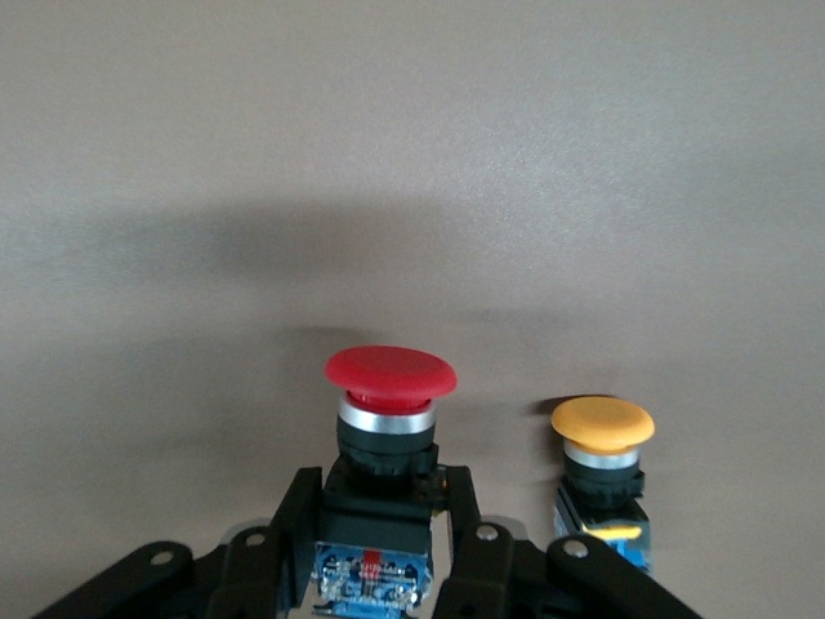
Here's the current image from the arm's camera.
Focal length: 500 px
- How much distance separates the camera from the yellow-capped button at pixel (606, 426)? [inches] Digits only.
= 7.6
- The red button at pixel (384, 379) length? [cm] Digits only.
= 3.6
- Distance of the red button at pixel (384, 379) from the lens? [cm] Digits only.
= 13.5
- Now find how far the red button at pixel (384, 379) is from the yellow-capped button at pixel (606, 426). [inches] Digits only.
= 4.1
